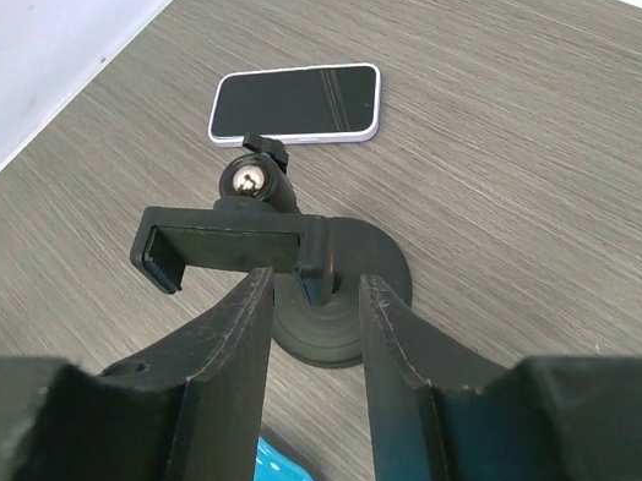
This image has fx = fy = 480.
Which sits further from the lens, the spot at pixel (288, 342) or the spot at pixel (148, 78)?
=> the spot at pixel (148, 78)
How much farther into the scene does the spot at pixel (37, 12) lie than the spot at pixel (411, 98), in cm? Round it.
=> 9 cm
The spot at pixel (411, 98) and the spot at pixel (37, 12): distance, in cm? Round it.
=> 40 cm
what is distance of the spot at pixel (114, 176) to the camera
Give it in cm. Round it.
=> 45 cm
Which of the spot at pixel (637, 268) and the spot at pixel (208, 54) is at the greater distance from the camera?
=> the spot at pixel (208, 54)
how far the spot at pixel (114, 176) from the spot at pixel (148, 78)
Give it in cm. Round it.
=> 11 cm
